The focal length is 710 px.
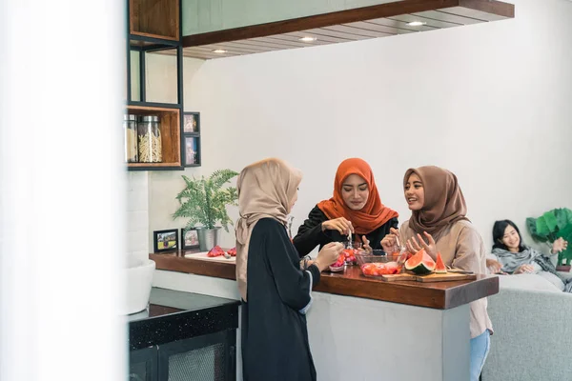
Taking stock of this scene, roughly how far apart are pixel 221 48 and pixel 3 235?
3.58 metres

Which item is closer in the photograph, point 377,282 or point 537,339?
point 377,282

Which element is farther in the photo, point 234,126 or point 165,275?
point 234,126

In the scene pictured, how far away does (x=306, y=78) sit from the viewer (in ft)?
16.9

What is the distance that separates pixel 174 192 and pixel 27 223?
3769 millimetres

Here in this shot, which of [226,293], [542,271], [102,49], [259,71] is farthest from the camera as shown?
[542,271]

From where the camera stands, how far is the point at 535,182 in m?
7.23

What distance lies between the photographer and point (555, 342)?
4.19 metres

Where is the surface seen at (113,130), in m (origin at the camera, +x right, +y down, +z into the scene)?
(-0.10, -0.04, 0.43)

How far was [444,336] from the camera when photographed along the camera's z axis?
2.61 meters

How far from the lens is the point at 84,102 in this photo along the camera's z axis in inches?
16.9

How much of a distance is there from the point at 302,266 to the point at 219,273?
58 cm

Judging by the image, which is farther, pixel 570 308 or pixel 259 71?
pixel 259 71

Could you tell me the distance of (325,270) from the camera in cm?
306

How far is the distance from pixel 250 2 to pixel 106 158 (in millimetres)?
3235

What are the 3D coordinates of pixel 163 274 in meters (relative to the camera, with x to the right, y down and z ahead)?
(-0.64, 0.44, 3.73)

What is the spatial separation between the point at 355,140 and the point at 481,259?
240 cm

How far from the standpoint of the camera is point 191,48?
3.94 m

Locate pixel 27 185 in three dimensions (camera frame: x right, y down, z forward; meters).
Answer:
(-0.15, 0.00, 0.41)

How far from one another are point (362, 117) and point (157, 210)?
202 centimetres

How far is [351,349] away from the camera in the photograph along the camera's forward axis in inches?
115

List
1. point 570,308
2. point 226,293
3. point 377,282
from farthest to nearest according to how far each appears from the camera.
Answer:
1. point 570,308
2. point 226,293
3. point 377,282

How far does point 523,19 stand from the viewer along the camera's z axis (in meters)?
6.90
